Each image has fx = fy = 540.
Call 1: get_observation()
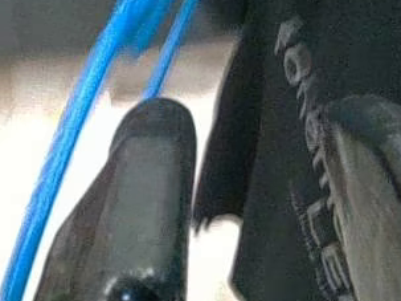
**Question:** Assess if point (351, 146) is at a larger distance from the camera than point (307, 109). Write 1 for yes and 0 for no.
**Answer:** 0

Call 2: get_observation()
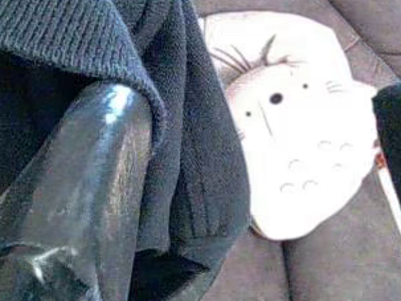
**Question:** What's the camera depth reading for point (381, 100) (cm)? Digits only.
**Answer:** 10.4

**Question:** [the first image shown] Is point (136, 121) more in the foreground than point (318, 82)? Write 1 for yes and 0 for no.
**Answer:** 1

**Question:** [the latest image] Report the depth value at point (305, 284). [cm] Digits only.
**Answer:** 82.1

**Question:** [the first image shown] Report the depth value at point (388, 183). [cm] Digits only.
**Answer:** 7.2

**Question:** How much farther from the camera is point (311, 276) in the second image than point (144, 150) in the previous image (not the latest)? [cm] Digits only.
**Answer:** 74.7

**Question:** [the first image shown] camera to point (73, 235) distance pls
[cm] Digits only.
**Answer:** 6.4

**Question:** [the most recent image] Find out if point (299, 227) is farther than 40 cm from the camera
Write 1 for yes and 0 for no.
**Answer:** 1

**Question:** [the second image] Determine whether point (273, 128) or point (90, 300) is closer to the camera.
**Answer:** point (90, 300)

